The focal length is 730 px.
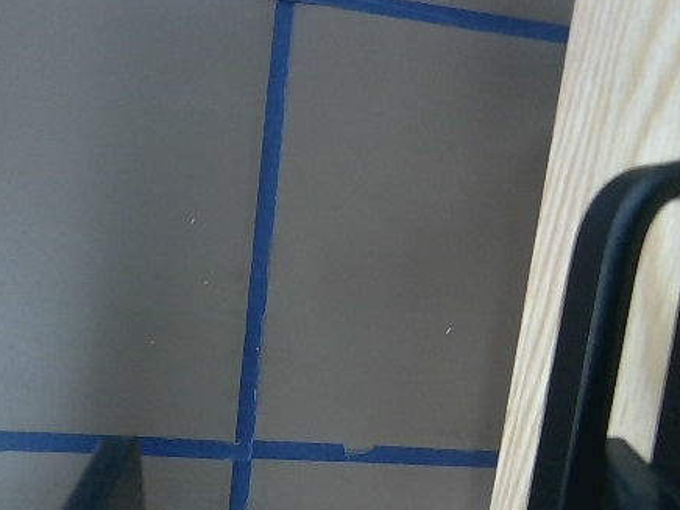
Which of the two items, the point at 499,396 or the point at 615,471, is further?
the point at 499,396

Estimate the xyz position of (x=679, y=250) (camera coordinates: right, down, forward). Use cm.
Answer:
(9.2, -0.1, 20.4)

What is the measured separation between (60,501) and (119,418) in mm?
51

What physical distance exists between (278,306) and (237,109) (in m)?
0.103

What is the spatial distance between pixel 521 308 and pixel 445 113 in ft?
0.377

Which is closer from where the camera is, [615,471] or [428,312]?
[615,471]

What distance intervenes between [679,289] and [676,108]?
0.193ft

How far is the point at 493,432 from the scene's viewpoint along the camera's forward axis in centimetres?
40.8

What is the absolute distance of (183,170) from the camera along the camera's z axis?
1.205 ft

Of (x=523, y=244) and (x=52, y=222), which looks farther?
(x=523, y=244)

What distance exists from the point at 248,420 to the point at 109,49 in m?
0.200

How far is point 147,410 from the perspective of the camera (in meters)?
0.368

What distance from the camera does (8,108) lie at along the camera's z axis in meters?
0.349

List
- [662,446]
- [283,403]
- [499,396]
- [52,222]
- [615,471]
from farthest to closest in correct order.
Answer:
1. [499,396]
2. [283,403]
3. [52,222]
4. [662,446]
5. [615,471]

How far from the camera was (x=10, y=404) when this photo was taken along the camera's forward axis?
35.4 centimetres

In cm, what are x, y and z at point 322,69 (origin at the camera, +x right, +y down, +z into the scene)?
(-0.9, -9.6, 38.0)

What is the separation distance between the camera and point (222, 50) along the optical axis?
0.369 meters

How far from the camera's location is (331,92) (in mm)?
381

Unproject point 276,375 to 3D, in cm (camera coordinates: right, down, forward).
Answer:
(-3.3, 6.3, 38.1)

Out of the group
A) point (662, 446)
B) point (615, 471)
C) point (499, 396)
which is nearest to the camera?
point (615, 471)

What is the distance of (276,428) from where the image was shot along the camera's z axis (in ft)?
1.255

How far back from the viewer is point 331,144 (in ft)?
1.255

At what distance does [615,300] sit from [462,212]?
0.270 meters
